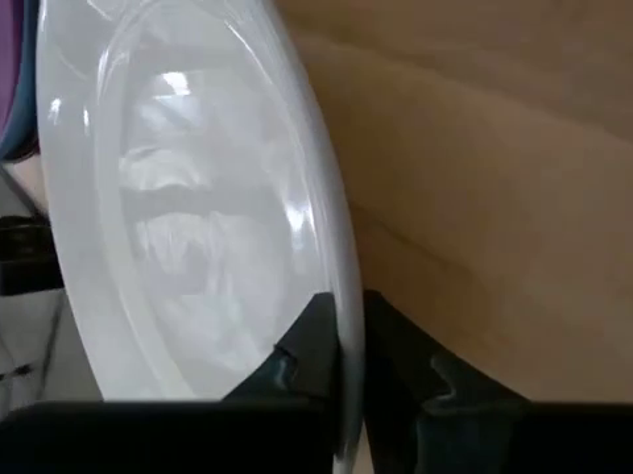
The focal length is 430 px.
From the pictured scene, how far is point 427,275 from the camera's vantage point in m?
0.153

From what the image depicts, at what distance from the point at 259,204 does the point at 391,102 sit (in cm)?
6.1

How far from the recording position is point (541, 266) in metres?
0.131

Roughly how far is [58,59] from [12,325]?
9.220 ft

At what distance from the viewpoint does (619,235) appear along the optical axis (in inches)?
4.64

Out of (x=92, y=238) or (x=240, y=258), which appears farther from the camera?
(x=92, y=238)

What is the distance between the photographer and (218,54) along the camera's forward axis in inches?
5.69

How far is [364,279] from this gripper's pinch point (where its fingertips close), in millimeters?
61

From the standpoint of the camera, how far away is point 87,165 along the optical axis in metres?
0.208

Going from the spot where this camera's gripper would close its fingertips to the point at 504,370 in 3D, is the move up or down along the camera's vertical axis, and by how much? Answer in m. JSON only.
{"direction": "down", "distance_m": 0.026}

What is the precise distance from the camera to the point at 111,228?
210 mm

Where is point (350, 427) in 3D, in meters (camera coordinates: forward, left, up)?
(0.079, -0.006, -0.035)

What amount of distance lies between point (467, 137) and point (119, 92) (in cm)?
14.9

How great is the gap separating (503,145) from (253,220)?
0.282 feet

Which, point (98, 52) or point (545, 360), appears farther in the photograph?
point (98, 52)

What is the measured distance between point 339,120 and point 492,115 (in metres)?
0.059

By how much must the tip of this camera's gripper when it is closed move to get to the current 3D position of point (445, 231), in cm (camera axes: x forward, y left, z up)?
(3.9, -3.6, 2.0)

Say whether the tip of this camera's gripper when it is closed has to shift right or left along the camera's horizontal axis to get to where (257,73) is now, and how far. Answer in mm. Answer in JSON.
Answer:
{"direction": "left", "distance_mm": 27}

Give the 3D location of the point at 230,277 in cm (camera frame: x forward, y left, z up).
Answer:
(16.4, 3.3, -1.5)

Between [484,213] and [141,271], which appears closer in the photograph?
[484,213]

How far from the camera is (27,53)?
0.206 meters

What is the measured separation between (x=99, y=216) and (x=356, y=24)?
0.497 feet

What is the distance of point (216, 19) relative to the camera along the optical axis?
0.138m

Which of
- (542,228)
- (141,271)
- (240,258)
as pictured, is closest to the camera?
(542,228)

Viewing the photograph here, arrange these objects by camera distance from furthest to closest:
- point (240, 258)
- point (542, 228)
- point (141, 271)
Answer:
point (141, 271)
point (240, 258)
point (542, 228)

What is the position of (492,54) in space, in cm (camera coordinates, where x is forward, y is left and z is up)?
(13.3, -5.5, 5.7)

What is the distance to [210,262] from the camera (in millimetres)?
171
